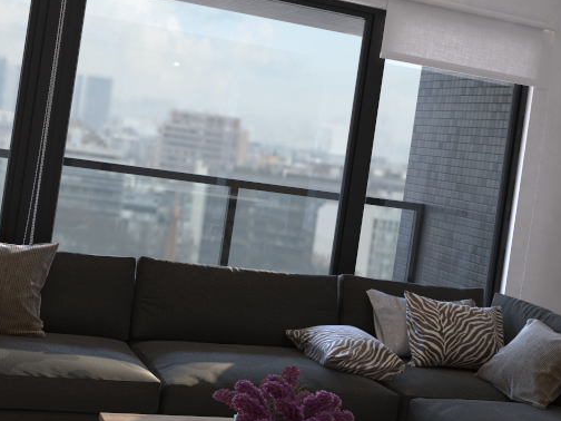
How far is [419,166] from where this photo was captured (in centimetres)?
532

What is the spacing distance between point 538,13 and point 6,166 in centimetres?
294

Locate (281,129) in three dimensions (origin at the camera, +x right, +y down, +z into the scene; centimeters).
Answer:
(0, -41, 505)

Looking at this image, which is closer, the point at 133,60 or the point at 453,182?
the point at 133,60

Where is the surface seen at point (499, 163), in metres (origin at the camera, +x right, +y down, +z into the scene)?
(1.23, -0.26, 5.48)

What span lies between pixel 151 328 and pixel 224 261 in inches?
32.6

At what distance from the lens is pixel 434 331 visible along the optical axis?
438 cm

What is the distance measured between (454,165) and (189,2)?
66.9 inches

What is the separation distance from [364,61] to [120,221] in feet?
4.93

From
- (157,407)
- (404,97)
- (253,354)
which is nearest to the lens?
(157,407)

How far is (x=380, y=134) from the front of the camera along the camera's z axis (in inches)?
206

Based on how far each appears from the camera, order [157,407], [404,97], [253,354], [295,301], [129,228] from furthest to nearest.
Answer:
[404,97], [129,228], [295,301], [253,354], [157,407]

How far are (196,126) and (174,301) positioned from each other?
3.27ft

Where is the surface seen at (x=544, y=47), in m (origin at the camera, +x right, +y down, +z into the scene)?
(1.47, -0.91, 5.40)

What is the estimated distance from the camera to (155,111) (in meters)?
4.82

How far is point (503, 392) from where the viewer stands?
4.14 meters

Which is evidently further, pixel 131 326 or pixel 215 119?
pixel 215 119

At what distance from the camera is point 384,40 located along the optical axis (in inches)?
200

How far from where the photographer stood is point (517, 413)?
3728 millimetres

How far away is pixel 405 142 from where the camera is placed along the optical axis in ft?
17.3

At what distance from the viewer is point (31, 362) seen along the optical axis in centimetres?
354

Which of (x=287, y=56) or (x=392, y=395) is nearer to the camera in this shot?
(x=392, y=395)

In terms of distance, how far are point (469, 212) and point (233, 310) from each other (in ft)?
5.56
